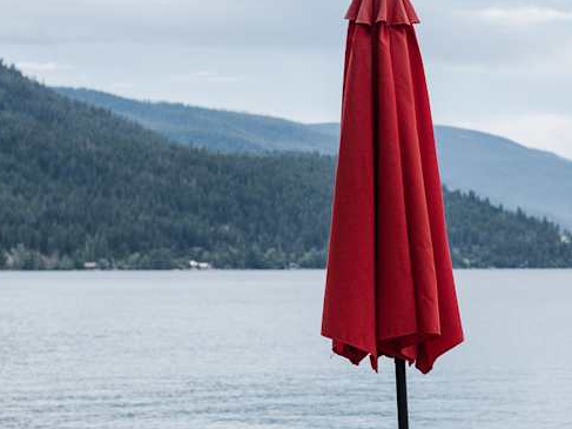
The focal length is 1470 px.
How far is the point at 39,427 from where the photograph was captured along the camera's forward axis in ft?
91.7

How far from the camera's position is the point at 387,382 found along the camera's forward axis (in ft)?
139

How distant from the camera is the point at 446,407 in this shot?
3332 cm

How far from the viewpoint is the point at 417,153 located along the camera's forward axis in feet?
16.8

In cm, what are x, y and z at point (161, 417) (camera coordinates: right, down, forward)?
(-246, 404, 2952)

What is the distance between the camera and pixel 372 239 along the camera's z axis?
201 inches

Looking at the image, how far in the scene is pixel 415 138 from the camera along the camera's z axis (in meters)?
5.14

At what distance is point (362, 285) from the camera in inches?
199

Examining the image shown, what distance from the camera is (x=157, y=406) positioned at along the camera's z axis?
3196 cm

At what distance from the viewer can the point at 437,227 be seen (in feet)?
17.0
